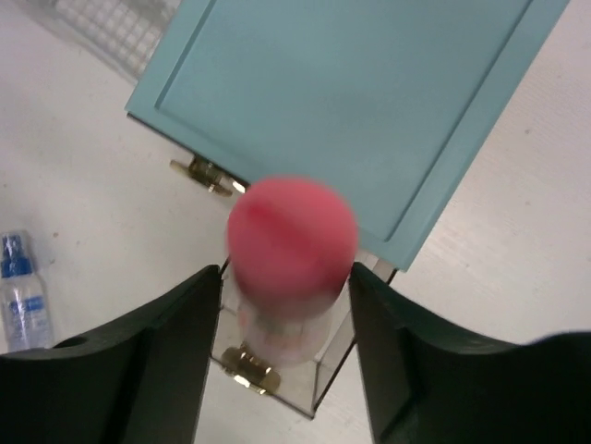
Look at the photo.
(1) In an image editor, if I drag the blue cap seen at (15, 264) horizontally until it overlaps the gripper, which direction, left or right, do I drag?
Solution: right
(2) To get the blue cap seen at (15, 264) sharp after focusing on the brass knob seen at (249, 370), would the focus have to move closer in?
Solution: no
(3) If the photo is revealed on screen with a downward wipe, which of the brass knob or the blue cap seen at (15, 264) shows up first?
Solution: the blue cap
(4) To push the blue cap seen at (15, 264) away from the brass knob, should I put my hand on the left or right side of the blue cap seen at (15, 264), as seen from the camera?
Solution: right
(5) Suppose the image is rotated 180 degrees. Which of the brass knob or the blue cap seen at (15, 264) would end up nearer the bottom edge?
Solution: the blue cap
